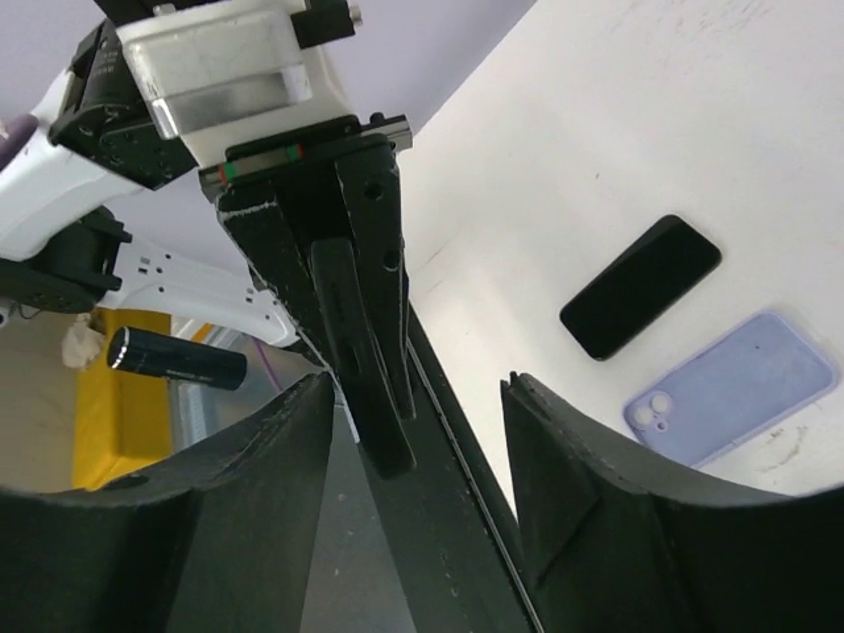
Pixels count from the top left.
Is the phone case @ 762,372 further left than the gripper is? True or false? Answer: False
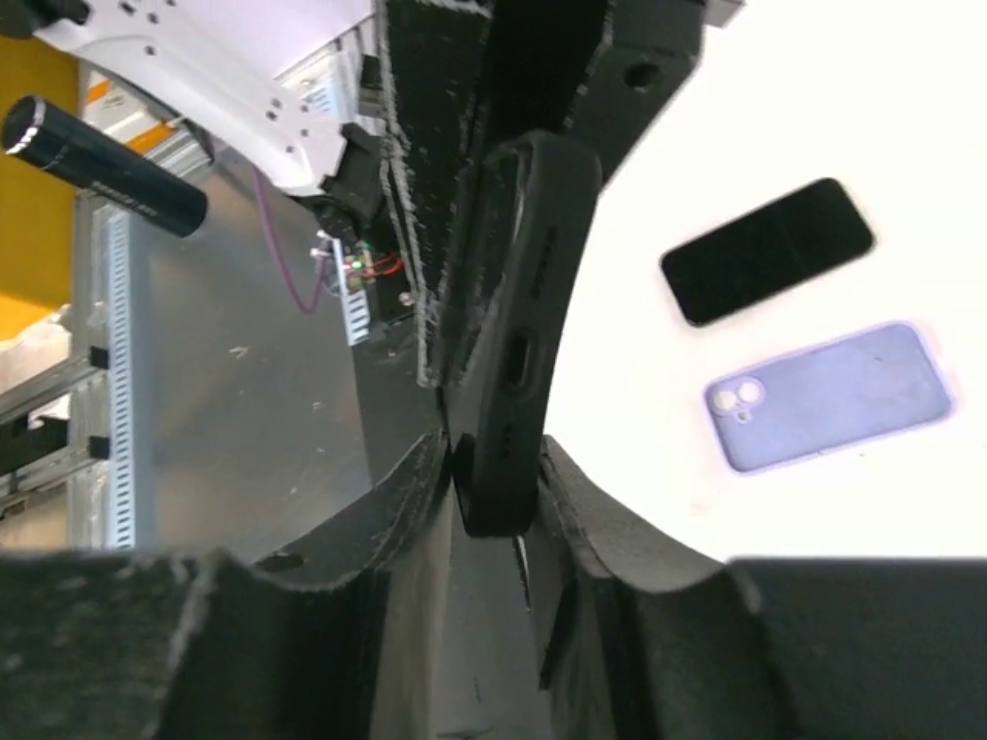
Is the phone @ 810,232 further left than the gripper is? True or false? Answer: False
